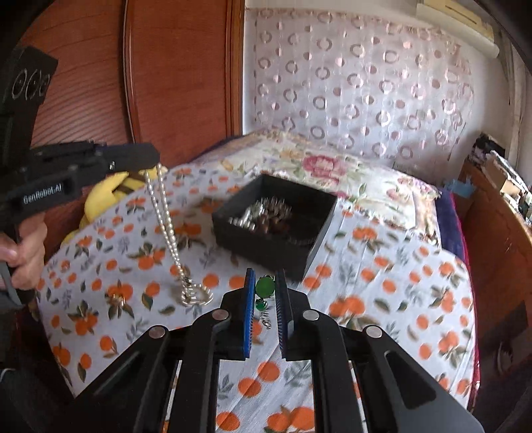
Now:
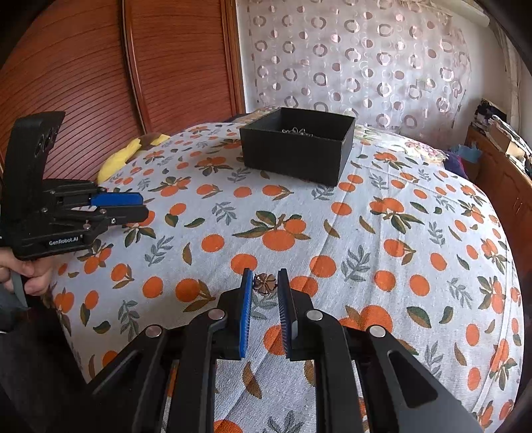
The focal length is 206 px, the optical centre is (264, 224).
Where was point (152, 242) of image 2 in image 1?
[132, 322]
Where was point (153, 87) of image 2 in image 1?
[148, 105]
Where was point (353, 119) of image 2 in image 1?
[335, 198]
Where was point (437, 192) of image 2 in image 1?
[409, 280]
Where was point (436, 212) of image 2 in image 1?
[399, 309]
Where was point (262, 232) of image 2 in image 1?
hidden
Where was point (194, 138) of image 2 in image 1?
[176, 187]
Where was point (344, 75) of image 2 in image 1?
[344, 101]
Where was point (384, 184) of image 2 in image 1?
[353, 277]
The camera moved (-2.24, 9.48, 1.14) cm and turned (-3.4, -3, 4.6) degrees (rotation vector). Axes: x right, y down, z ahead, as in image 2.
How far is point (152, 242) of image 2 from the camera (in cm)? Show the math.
Match in image 1: (132, 322)
Lens distortion: too large to triangulate
Estimated depth ≈ 18.3 cm
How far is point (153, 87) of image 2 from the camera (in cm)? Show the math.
Match in image 1: (148, 105)
Lens distortion: too large to triangulate
Estimated depth ≈ 69.7 cm
